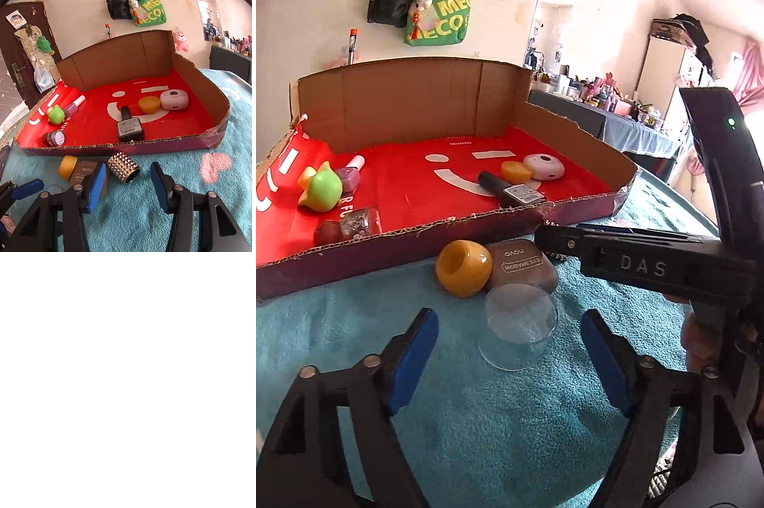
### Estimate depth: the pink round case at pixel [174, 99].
Approximately 177 millimeters.

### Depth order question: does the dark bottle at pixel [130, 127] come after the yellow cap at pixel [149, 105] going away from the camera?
no

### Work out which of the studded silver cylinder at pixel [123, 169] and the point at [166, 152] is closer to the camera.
The closer one is the studded silver cylinder at pixel [123, 169].

